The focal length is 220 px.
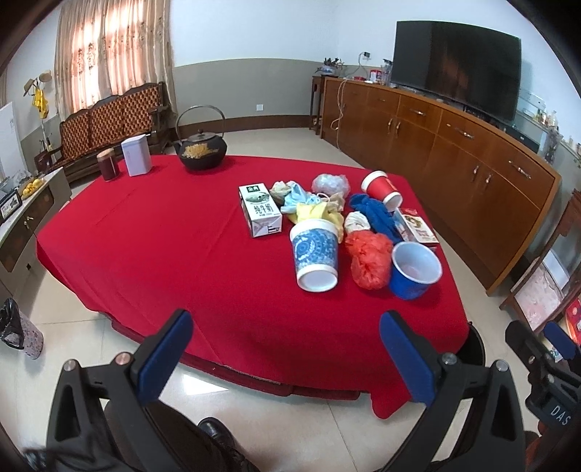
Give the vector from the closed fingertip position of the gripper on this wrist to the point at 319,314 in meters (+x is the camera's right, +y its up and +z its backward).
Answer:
(0.046, -0.054, -0.148)

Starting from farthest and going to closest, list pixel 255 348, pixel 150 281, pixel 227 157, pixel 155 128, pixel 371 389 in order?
pixel 155 128
pixel 227 157
pixel 371 389
pixel 255 348
pixel 150 281

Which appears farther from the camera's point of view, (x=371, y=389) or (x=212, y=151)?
(x=212, y=151)

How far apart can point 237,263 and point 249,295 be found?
64mm

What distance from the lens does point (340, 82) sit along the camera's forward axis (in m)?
1.679

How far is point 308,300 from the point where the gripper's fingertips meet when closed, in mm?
172

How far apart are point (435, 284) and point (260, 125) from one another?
9.461 feet

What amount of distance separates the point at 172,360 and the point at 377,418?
713mm

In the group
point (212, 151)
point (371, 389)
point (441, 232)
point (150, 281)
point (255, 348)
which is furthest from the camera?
point (441, 232)

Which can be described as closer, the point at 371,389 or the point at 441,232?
the point at 371,389

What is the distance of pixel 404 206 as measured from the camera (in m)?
0.480

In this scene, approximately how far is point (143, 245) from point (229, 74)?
265.9cm

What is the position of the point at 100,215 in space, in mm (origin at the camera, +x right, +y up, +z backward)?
(-483, 84, -433)

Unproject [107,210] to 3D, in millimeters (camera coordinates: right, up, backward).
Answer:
(-472, 99, -449)

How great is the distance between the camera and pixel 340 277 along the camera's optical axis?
1.062 feet

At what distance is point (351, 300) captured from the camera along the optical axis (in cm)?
29.4

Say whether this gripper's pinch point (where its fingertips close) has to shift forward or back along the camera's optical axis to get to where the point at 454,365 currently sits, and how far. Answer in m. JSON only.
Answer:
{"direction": "back", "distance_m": 0.073}

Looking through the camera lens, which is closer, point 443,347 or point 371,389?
point 443,347

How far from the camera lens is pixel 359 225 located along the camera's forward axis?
384 millimetres

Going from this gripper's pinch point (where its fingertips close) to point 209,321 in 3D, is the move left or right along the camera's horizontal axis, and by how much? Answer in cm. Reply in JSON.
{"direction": "left", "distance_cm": 11.6}

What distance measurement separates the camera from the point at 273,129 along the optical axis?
2641 mm

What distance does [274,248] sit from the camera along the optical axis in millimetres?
367

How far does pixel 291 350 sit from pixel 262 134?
2.613m

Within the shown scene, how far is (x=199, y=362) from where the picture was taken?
538 millimetres

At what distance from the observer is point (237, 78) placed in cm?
207.1

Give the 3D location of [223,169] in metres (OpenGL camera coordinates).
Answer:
(-0.175, 0.224, -0.598)

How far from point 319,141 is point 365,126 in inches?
31.15
